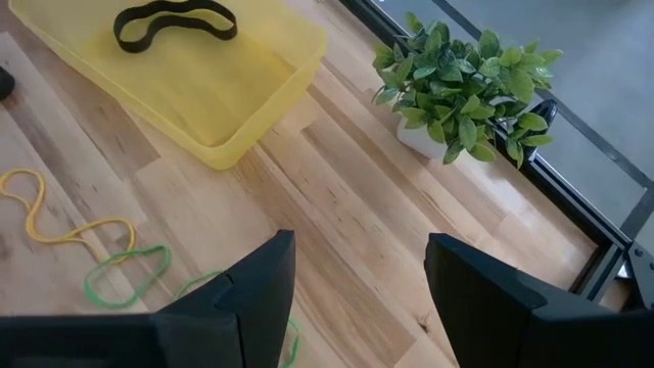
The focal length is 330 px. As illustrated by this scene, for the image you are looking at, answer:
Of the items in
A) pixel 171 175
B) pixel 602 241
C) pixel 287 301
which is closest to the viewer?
pixel 287 301

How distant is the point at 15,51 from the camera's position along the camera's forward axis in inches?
13.94

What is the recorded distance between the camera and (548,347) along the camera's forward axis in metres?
0.05

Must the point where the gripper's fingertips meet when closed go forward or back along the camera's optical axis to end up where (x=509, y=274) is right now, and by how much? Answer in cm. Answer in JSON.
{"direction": "back", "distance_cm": 3.6}

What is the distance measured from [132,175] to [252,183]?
11.8 cm

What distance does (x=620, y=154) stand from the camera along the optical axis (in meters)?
1.68

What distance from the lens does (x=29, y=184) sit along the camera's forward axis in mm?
307

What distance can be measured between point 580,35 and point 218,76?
2395mm

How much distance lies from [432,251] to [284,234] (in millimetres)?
45

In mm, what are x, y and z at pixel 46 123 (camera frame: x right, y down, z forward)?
(-289, -62, 331)

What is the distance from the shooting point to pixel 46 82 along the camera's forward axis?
34.7 centimetres

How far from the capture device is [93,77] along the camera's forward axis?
13.20 inches

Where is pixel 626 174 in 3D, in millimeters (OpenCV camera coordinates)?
(1458, -52, 1635)

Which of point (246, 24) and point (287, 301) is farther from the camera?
point (246, 24)

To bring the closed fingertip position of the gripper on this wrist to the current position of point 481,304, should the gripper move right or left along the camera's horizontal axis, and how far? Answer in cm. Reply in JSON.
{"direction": "right", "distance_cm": 2.2}

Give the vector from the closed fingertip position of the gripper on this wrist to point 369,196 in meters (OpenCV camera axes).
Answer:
(0.029, -0.005, 0.255)

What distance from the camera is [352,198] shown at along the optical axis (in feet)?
1.18

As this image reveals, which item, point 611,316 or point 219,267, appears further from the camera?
point 219,267

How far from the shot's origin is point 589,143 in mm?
1668

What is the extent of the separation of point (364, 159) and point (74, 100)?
31.5cm

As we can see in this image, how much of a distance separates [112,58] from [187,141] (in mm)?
166

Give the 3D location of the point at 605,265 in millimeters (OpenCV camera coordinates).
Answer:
(301, 89, 364)

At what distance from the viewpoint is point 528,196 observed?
0.40m

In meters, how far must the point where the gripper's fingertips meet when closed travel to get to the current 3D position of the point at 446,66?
0.23

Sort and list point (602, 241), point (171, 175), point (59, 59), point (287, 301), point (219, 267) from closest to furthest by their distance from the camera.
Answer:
point (287, 301) → point (219, 267) → point (171, 175) → point (59, 59) → point (602, 241)

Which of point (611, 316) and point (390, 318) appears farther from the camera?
point (390, 318)

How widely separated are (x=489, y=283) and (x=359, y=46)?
425mm
